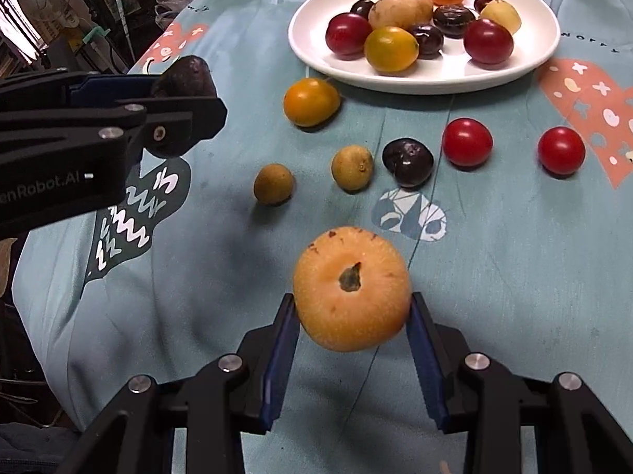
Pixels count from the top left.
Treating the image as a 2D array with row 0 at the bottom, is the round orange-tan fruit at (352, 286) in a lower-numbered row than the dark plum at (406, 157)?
yes
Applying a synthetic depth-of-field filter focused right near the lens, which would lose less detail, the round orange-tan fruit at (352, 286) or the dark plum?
the round orange-tan fruit
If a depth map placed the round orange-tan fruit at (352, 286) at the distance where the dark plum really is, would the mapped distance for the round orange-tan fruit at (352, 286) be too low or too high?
too high
